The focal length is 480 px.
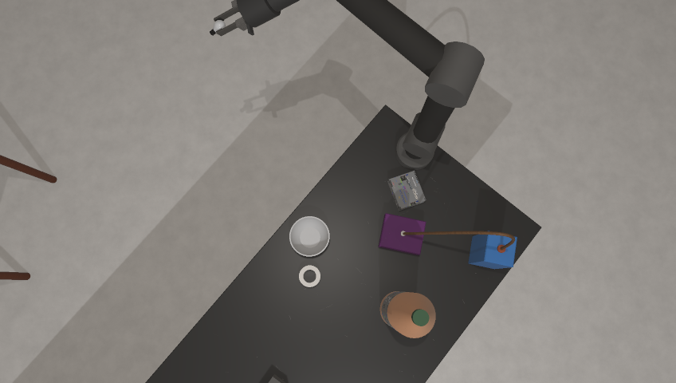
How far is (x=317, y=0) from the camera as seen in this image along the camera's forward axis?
6.771ft

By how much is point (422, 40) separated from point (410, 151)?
36.3 centimetres

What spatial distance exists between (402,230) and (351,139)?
0.83 m

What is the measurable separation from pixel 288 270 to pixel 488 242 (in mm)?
485

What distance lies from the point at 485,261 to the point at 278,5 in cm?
71.3

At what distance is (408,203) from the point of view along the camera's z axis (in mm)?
1204

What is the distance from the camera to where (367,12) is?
2.855 ft

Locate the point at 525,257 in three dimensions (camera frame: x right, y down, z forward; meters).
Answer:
(0.730, 0.256, 1.866)

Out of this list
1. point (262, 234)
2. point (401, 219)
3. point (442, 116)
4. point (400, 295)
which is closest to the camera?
point (442, 116)

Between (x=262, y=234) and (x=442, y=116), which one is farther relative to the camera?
(x=262, y=234)

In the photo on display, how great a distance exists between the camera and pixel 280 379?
3.737ft

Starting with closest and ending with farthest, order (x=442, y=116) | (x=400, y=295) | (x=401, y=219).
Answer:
(x=442, y=116) < (x=400, y=295) < (x=401, y=219)

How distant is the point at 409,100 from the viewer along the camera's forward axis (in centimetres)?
198.3

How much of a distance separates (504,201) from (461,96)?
0.55 m

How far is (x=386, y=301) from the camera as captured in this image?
3.611ft

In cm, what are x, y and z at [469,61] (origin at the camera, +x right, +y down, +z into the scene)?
(21.3, -21.0, 77.6)

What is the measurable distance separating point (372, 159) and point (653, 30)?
1616 mm

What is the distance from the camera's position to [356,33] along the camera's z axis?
2037 mm

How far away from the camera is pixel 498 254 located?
1.08m

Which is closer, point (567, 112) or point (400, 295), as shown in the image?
point (400, 295)

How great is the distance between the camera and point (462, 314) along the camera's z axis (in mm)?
1183

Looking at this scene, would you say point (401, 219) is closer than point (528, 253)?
Yes

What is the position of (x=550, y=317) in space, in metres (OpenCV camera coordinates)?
(0.807, 0.477, 1.824)
